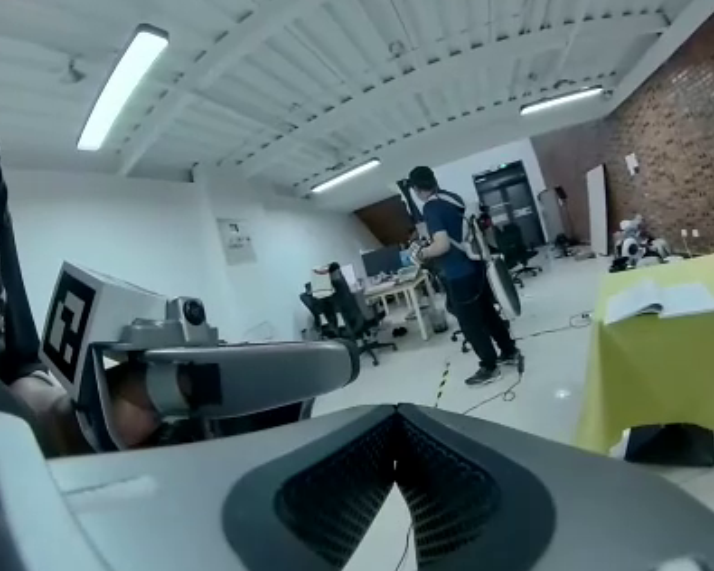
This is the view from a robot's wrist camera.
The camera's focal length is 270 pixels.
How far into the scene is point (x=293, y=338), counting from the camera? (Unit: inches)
About 152.4 in
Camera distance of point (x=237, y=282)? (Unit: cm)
About 326.1 cm
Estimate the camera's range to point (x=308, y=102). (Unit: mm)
About 2568 mm
